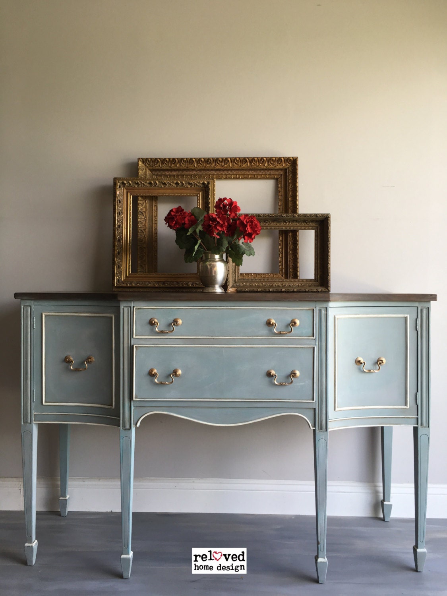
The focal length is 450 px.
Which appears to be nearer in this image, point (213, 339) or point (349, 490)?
point (213, 339)

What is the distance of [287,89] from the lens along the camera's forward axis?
90.6 inches

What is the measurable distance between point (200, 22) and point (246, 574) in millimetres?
2575

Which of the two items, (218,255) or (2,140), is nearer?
(218,255)

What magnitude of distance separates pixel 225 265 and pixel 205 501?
1226mm

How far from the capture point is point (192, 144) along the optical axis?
2312 millimetres

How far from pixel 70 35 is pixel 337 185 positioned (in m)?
1.59

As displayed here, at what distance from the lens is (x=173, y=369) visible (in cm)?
174

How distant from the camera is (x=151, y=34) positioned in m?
2.32

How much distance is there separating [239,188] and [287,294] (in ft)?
2.67

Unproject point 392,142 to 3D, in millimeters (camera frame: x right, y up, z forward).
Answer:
(860, 790, 2289)

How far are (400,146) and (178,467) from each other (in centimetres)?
200

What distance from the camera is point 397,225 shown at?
229 centimetres

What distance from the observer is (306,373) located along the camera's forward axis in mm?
1737

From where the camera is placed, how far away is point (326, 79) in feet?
7.54

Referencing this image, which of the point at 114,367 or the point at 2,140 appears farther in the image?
the point at 2,140

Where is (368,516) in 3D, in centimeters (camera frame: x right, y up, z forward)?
(73, -110, 228)

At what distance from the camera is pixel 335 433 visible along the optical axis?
2307 mm

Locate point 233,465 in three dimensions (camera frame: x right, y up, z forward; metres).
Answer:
(0.05, -0.86, 2.32)

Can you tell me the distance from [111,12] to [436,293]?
86.8 inches

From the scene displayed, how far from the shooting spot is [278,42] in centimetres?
230
